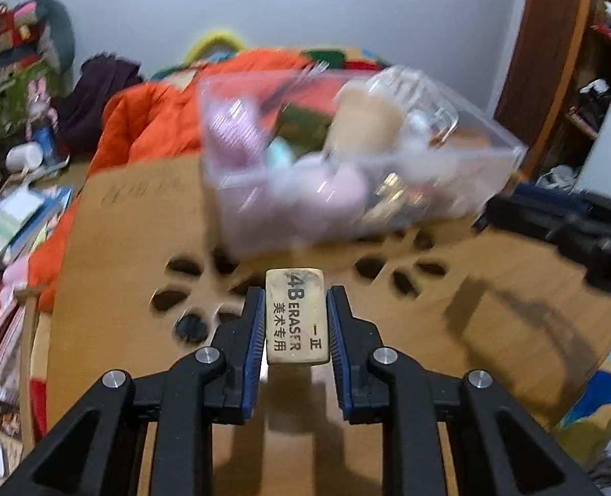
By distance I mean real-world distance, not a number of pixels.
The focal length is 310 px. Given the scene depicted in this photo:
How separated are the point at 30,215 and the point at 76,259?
1.731 ft

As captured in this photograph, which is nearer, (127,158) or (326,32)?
(127,158)

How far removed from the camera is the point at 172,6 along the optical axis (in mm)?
1176

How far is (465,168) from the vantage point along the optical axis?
0.681 ft

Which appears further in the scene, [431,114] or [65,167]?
[65,167]

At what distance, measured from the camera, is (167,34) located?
1.289 meters

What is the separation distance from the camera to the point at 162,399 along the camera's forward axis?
0.064 m

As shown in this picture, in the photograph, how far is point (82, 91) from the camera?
670mm

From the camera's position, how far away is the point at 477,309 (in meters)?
0.200

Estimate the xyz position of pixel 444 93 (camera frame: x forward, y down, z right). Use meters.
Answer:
(0.286, -0.163, 0.152)

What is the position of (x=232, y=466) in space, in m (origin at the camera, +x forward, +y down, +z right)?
(0.126, 0.111, -0.035)

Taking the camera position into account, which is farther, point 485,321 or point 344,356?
point 485,321

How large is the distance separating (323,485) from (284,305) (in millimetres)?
99

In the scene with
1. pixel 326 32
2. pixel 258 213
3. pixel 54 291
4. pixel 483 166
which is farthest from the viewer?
pixel 326 32

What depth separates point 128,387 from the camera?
66 mm

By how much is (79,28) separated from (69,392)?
6.261 feet

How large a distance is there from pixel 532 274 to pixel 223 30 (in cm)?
178.7

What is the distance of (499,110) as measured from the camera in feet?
6.575

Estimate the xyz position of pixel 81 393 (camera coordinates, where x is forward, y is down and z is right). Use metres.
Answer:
(0.133, 0.089, -0.128)

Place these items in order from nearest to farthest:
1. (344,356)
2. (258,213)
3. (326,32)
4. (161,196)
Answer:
(344,356) → (258,213) → (161,196) → (326,32)

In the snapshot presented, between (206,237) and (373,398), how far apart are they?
0.180 m

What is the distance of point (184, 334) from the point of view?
6.71 inches

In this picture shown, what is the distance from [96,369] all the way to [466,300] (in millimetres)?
248
